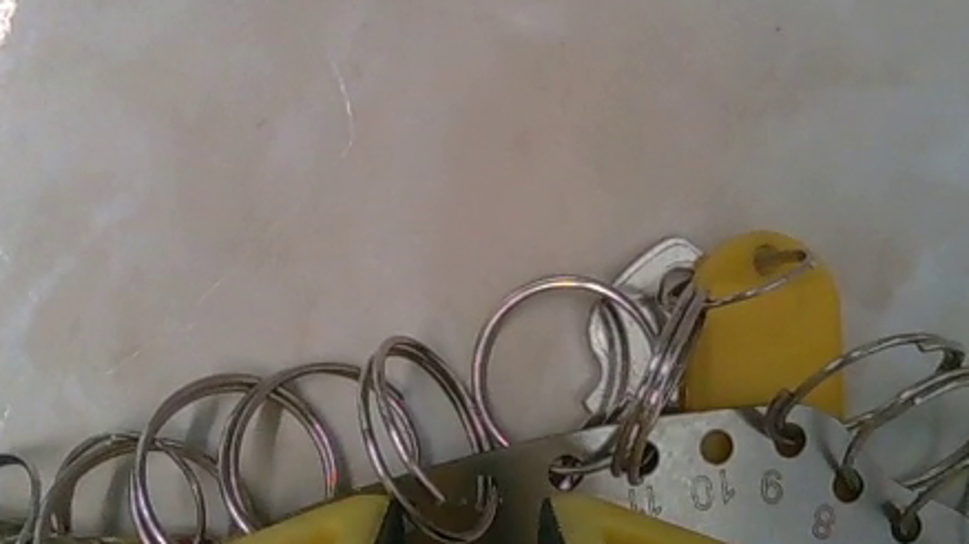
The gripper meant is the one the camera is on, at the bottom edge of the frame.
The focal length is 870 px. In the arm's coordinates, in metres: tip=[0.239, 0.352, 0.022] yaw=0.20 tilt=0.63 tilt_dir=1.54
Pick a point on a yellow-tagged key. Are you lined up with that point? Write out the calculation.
Yellow-tagged key: at (766, 315)
Where the gripper would land if lowered straight down: (462, 528)
Offset right in the picture ≈ 0.040 m
Offset up in the picture ≈ 0.025 m
Picture right, in the arm's axes = (cos(yaw), sin(yaw)) = (cos(0.20), sin(0.20)) = (0.980, 0.199)
Picture up, in the arm's axes = (-sin(yaw), cos(yaw)) = (-0.199, 0.980)
Move = offset right × picture right + offset up × picture up = 0.040 × (0.980, 0.199) + 0.025 × (-0.199, 0.980) = (0.034, 0.032) m
Goal = tip + move = (0.239, 0.352) + (0.034, 0.032) = (0.273, 0.384) m
Length of the move = √(0.034² + 0.032²) = 0.047 m
Lined up (within 0.02 m)? 0.047 ≥ 0.02, so no
